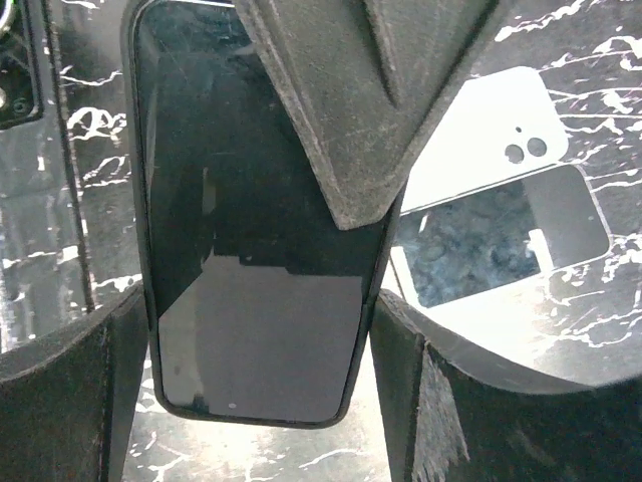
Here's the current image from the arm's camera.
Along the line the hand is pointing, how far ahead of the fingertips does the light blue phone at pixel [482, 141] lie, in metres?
Roughly 0.180 metres.

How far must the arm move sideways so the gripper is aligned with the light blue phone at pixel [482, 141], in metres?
Close to 0.155 metres right.

